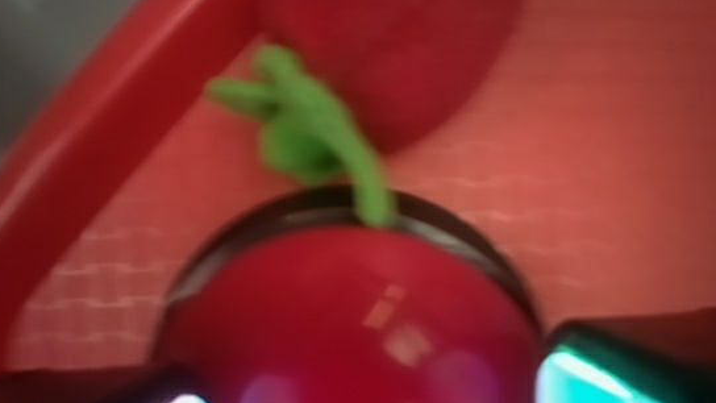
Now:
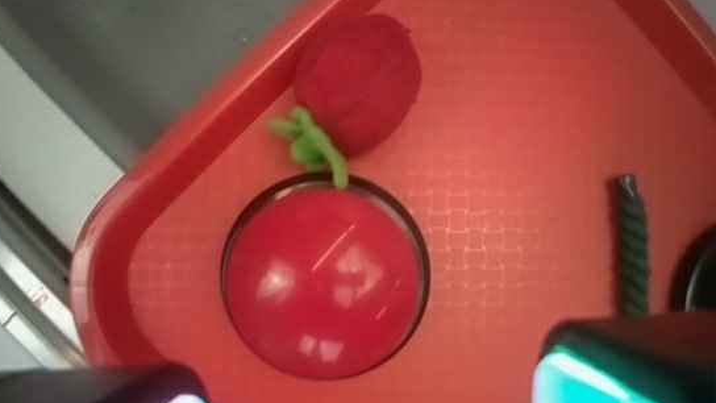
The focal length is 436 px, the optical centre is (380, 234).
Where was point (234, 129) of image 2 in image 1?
[163, 115]
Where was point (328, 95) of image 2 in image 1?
[335, 6]
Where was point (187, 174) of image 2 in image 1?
[81, 204]
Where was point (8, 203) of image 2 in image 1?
out of view
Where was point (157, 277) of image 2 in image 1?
hidden
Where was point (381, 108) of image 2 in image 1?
[459, 34]
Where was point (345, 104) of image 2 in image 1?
[377, 25]
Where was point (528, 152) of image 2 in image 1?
[696, 131]
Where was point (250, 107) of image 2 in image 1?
[189, 70]
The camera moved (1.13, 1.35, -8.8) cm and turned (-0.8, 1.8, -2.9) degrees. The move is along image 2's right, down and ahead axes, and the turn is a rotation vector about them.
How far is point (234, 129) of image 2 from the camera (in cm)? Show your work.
In image 1: (163, 115)
Lens distortion: small
Corrected for the turn = (163, 115) rotated by (0.8, -1.8, 2.9) degrees = (151, 95)
Shift in x = 151 - 234 = -83 px
Pixels from centre = 151 - 380 = -229 px
Depth = (focal length · move right - pixels from centre · move ahead) / shift = (436 · 1.13 - (-229) · (-8.8)) / (-83) = (492.68 - 2015.2) / (-83) = -1522.52 / (-83) = 18.3 cm
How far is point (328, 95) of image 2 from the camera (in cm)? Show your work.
In image 1: (335, 6)
Lens distortion: small
Corrected for the turn = (335, 6) rotated by (0.8, -1.8, 2.9) degrees = (333, -5)
Shift in y = -5 - 95 = -100 px
Pixels from centre = -5 - 234 = -239 px
Depth = (focal length · move down - pixels from centre · move ahead) / shift = (436 · 1.35 - (-239) · (-8.8)) / (-100) = (588.6 - 2103.2) / (-100) = -1514.6 / (-100) = 15.1 cm
